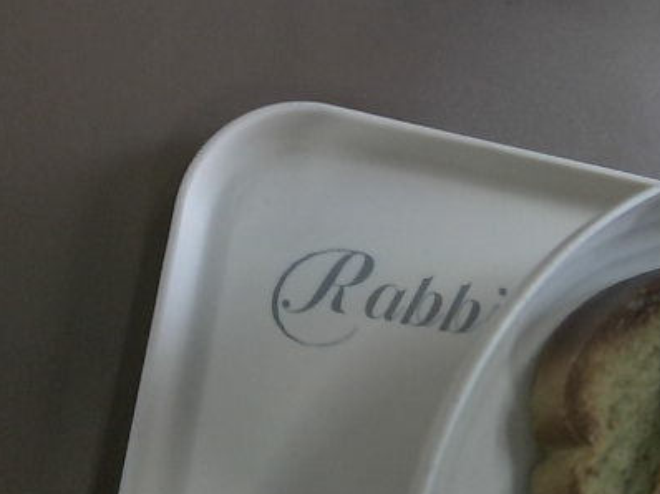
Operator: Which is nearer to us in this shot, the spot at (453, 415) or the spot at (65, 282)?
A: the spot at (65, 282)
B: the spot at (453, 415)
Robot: B: the spot at (453, 415)
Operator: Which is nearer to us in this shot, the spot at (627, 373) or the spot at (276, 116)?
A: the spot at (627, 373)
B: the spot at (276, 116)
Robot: A: the spot at (627, 373)
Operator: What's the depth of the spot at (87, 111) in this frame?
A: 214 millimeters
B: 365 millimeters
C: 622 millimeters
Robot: A: 214 millimeters
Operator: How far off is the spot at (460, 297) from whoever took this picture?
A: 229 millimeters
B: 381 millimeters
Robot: A: 229 millimeters
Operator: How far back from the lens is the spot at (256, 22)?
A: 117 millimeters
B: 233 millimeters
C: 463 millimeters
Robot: B: 233 millimeters
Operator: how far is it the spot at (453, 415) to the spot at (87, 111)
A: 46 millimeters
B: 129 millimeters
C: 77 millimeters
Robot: B: 129 millimeters
